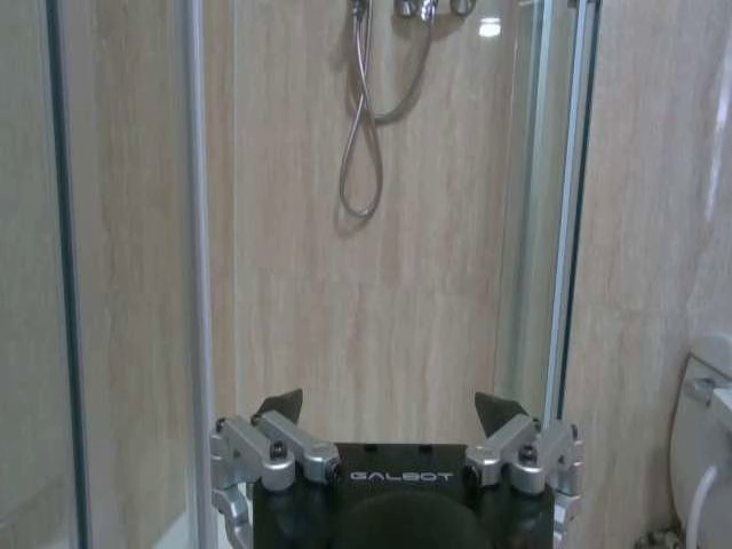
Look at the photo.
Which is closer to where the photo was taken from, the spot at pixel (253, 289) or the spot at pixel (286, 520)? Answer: The spot at pixel (286, 520).
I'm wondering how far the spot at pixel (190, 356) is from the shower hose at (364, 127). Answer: 82.4 centimetres.
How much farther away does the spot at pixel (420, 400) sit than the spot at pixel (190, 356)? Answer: 74.6 centimetres.
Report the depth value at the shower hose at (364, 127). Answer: 104.3 centimetres.
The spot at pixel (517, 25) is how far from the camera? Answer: 95.9 centimetres.
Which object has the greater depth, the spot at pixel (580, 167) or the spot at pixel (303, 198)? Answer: The spot at pixel (303, 198).
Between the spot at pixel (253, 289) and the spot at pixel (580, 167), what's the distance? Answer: 89.5 centimetres.
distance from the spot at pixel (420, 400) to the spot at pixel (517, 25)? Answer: 79.7 centimetres.
